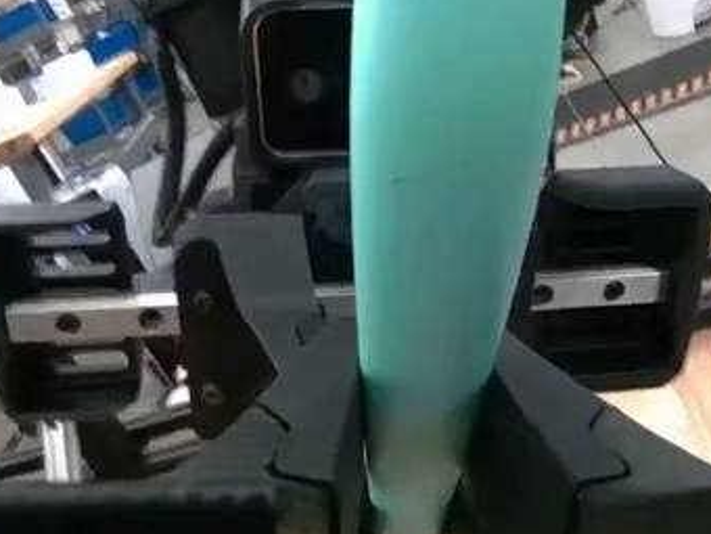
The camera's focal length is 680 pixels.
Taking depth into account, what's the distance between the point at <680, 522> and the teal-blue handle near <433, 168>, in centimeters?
3.6 centimeters
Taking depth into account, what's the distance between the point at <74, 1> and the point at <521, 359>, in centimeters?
463.1 centimeters
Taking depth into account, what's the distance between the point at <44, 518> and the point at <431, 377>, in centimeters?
5.6 centimeters
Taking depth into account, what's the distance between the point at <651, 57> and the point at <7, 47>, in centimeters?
347.1 centimeters
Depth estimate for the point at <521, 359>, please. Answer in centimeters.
8.9 centimeters
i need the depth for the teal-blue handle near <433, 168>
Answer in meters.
0.065 meters
